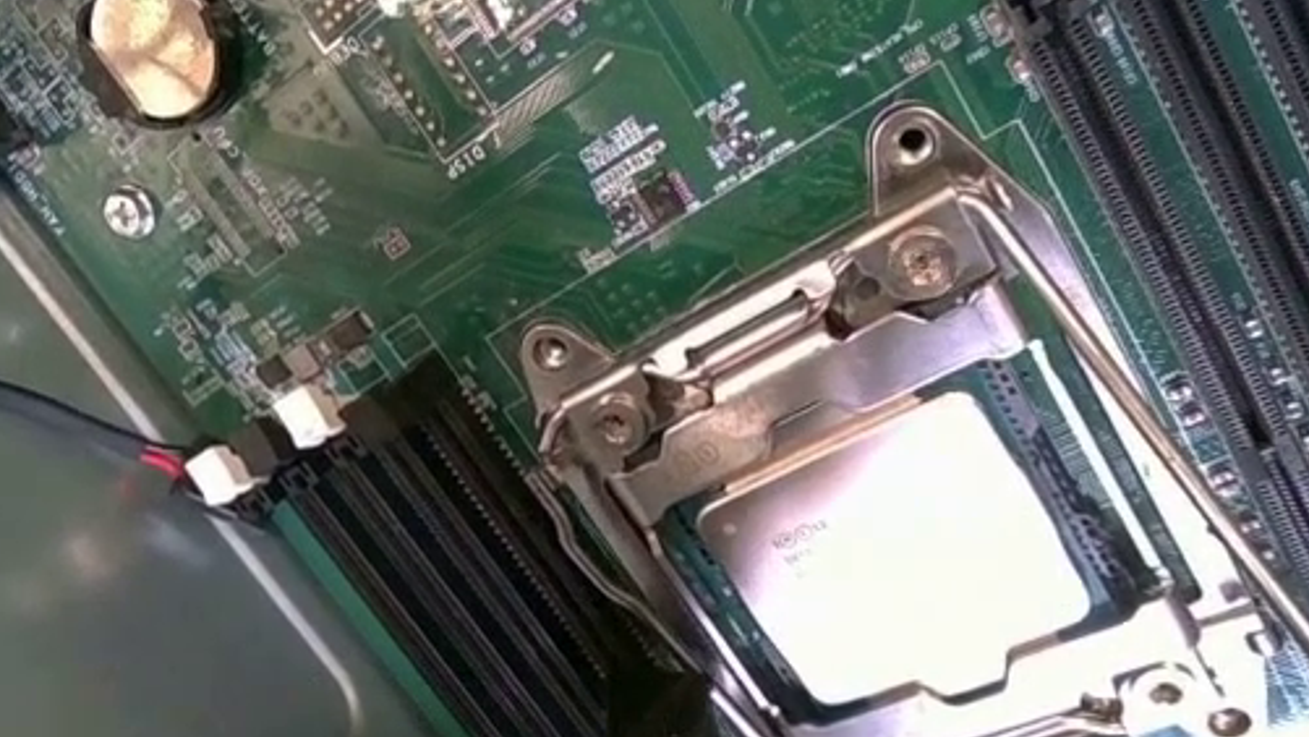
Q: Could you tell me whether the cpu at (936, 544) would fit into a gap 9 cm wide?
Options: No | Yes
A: Yes
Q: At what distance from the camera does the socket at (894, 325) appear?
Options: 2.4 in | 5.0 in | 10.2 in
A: 5.0 in
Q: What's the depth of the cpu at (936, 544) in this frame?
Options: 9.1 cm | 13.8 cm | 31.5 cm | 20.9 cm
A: 13.8 cm
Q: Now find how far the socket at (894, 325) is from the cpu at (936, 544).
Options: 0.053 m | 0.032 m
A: 0.032 m
